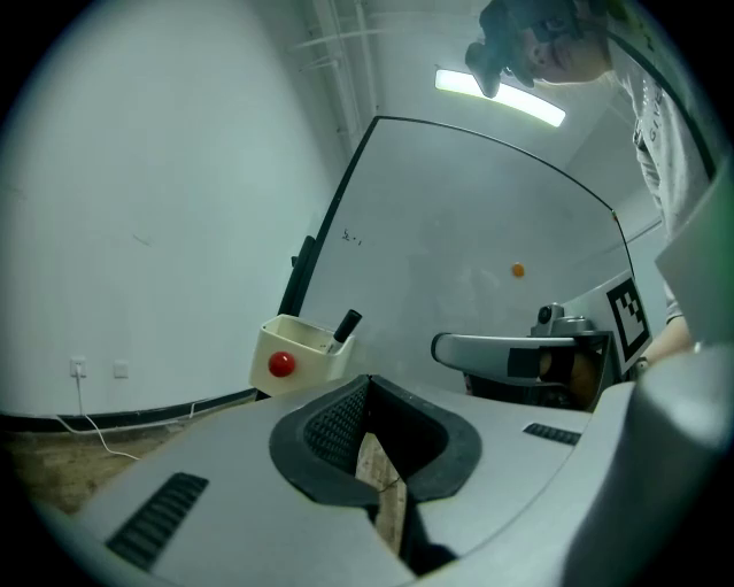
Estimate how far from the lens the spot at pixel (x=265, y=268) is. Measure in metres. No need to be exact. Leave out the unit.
1.45

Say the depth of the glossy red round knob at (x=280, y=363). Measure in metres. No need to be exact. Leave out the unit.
0.18

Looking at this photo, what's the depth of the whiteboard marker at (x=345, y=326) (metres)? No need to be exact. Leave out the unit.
0.20

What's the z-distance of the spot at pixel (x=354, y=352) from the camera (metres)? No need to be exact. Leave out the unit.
0.30

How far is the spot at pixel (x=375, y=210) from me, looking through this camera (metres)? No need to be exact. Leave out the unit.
0.36

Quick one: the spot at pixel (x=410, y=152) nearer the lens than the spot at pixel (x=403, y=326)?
No

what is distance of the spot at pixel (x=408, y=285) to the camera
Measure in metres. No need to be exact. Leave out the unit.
0.32

